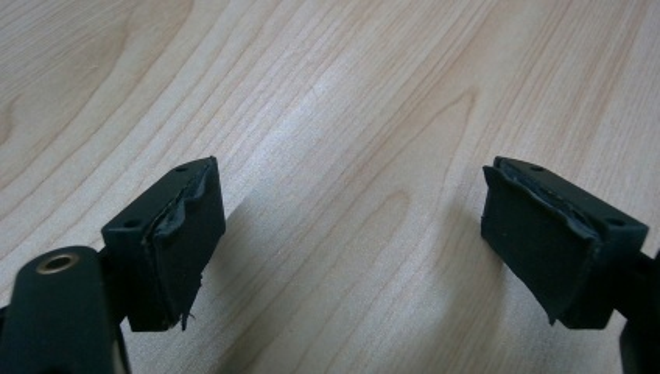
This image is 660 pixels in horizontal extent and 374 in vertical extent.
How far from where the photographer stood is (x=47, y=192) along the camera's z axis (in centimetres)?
10.5

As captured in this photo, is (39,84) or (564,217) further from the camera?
(39,84)

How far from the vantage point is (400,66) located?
12.7 cm

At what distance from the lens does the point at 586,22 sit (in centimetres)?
13.8

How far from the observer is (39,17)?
0.448ft

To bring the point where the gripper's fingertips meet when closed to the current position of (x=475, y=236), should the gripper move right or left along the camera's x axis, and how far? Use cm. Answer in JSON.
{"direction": "right", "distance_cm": 3.3}

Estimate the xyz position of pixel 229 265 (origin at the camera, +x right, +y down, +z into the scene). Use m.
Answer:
(-0.028, 0.023, 0.097)

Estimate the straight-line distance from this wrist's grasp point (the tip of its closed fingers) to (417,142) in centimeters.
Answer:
2.9

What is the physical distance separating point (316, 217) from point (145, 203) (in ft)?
0.156

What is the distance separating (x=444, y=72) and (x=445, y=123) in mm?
23

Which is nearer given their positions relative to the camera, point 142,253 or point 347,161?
point 142,253

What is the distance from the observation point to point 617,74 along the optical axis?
0.127 meters

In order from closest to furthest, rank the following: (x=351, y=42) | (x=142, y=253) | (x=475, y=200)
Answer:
(x=142, y=253) < (x=475, y=200) < (x=351, y=42)

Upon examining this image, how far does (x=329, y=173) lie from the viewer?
0.108 metres

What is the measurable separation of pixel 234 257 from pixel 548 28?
15.0 cm

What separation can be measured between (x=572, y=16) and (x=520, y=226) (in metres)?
0.116

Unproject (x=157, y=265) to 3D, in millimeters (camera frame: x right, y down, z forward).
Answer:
(-32, 15, 63)

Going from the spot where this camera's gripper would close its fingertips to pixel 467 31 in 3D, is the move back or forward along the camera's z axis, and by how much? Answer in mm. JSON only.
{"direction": "forward", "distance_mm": 22}

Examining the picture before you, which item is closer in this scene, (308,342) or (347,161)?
(308,342)

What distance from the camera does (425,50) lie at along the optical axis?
0.131m

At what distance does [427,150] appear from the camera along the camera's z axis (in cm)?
11.2

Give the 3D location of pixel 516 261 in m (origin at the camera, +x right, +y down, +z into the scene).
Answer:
(0.045, 0.018, 0.081)

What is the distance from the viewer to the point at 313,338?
88 millimetres

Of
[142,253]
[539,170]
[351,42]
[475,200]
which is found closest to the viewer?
[142,253]

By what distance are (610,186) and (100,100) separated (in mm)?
175

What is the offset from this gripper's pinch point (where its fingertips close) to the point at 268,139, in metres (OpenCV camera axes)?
(-0.031, -0.022, 0.001)

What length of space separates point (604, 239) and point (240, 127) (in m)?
0.102
